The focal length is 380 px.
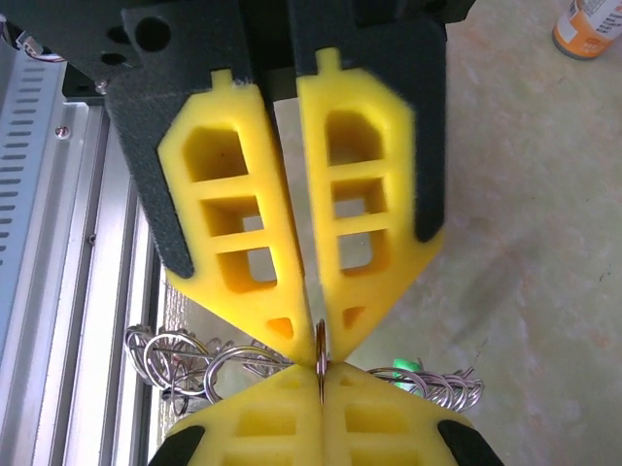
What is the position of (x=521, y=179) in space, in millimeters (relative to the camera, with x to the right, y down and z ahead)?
(175, -46, 317)

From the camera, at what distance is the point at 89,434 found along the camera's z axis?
0.238 m

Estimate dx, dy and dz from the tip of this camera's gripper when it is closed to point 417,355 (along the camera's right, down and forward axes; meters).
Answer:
(0.071, 0.049, 0.170)

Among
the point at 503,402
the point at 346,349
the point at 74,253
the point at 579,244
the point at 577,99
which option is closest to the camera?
the point at 346,349

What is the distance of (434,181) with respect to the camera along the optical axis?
7.3cm

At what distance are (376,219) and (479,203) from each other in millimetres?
263

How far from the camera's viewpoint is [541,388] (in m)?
0.260

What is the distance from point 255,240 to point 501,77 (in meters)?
0.369

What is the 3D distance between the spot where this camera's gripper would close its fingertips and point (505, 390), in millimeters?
222

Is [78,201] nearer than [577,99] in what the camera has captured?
Yes

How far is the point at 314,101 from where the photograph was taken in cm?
6.6

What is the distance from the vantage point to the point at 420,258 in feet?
0.256

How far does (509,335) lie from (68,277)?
321 millimetres

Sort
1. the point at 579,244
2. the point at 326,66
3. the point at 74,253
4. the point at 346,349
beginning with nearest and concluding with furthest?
the point at 326,66 < the point at 346,349 < the point at 74,253 < the point at 579,244

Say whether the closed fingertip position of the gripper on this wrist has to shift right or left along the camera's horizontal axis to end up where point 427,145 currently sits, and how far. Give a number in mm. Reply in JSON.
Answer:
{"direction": "right", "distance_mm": 19}

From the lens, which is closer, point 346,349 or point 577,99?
point 346,349

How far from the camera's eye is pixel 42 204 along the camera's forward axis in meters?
0.286

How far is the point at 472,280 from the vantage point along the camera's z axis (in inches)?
11.18

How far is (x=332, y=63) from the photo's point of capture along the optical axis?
0.064 m

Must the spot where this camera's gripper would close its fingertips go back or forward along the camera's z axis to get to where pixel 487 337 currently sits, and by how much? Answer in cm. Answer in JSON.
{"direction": "forward", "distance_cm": 17.7}

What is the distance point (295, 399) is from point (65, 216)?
285 mm

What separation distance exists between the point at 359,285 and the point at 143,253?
0.798 ft

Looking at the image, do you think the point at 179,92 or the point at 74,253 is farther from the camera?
the point at 74,253

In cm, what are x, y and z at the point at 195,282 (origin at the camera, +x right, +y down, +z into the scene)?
(-2.4, 1.0, 7.7)

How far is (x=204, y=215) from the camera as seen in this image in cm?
7.3

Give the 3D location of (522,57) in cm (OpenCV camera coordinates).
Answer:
(20.3, -17.1, 36.4)

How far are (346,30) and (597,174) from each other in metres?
0.354
